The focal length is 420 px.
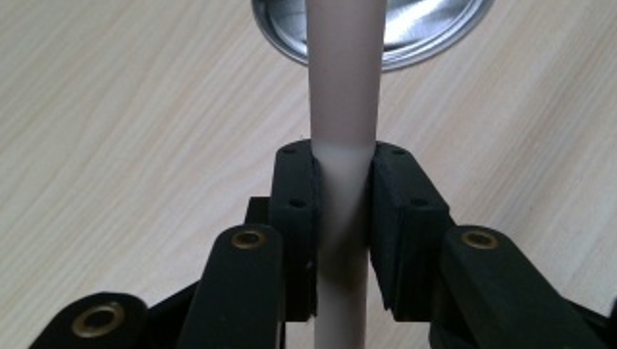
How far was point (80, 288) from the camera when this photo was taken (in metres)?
0.22

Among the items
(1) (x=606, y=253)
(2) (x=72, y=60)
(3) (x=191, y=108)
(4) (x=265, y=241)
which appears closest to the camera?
(4) (x=265, y=241)

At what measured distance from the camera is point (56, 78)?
0.927 ft

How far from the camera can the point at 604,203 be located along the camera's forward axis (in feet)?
0.59

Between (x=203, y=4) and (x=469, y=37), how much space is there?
170 millimetres

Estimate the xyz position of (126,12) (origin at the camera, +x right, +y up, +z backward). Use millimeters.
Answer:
(-127, 113, -293)

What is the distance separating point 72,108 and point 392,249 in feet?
0.84

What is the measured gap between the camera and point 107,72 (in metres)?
0.27

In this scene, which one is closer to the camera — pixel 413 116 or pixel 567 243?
pixel 567 243

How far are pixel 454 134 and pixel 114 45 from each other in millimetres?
226

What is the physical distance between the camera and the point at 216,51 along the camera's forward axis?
0.855 feet

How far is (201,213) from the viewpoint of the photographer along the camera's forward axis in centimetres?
22.0

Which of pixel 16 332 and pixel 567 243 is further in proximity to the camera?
pixel 16 332

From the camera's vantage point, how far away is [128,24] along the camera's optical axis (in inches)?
11.33

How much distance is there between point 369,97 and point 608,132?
16.3cm

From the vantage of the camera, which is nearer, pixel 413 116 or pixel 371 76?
pixel 371 76

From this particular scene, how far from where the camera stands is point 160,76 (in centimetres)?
26.3

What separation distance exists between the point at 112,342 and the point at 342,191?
55 mm

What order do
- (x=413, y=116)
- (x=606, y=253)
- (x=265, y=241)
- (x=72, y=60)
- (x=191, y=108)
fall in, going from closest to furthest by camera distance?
(x=265, y=241) < (x=606, y=253) < (x=413, y=116) < (x=191, y=108) < (x=72, y=60)

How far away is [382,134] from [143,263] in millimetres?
140

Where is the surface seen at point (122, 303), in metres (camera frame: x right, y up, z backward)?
(-0.028, -0.019, -0.063)

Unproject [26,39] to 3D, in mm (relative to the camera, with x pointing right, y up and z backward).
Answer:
(-206, 98, -305)

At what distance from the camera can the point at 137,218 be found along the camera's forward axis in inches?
8.94
